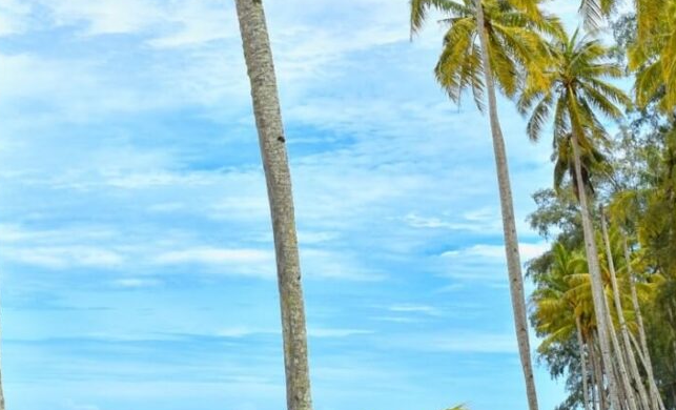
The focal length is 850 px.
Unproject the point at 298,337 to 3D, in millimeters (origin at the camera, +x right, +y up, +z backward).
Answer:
(-409, -1356, -8649)

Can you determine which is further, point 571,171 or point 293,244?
point 571,171

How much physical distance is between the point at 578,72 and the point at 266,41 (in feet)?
72.3

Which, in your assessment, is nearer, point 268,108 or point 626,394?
point 268,108

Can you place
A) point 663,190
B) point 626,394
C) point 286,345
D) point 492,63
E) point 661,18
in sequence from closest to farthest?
point 286,345 → point 661,18 → point 492,63 → point 663,190 → point 626,394

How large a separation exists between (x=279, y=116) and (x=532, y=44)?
16.7m

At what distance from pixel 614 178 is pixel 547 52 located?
13029 mm

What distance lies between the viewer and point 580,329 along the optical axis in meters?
45.6

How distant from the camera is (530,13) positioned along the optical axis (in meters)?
23.7

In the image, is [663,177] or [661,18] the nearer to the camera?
[661,18]

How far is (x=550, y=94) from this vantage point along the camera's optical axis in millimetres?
30024

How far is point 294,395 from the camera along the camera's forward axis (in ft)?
28.1

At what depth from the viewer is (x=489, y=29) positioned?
24659 mm

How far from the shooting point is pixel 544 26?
24.6m

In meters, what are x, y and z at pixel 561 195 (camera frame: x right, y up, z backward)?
(10.04, 0.42, -39.48)

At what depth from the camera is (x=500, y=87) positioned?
85.0 ft

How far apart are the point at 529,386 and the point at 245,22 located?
14954 mm

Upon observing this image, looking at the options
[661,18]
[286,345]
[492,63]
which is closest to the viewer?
[286,345]

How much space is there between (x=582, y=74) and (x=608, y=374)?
457 inches

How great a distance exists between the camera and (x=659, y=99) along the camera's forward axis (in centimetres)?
2986

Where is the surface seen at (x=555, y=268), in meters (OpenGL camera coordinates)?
(11.41, -3.38, -45.89)

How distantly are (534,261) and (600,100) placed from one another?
795 inches

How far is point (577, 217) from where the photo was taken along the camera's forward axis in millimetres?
44284
